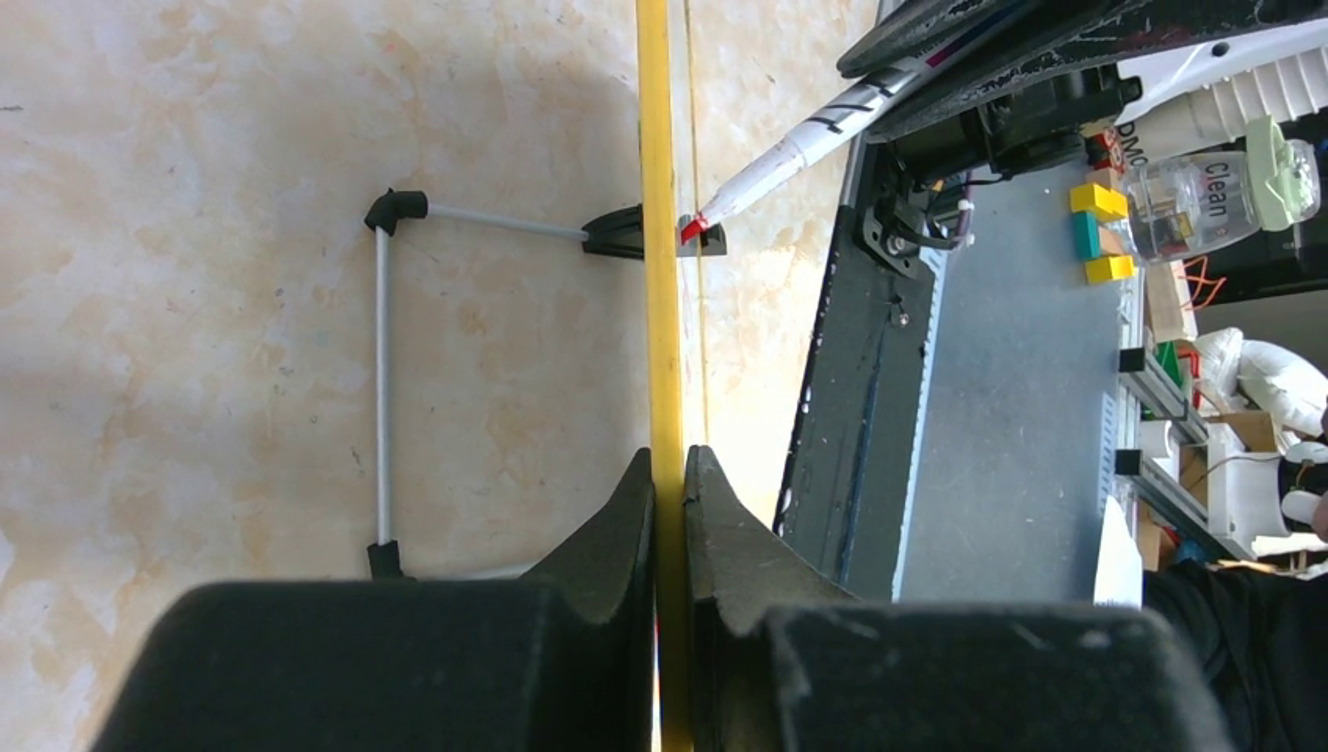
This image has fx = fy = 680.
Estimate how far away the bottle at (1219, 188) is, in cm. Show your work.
Real size: about 10.2 cm
Endpoints: (1208, 153), (1235, 239)
Size in the image = sqrt((1235 - 1208)^2 + (239 - 153)^2) = 90 px
Distance = focal length * real size / size in the image = 680 * 10.2 / 90 = 77.1 cm
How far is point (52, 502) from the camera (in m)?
0.197
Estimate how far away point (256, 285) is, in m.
0.235
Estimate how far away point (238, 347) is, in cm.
23.0
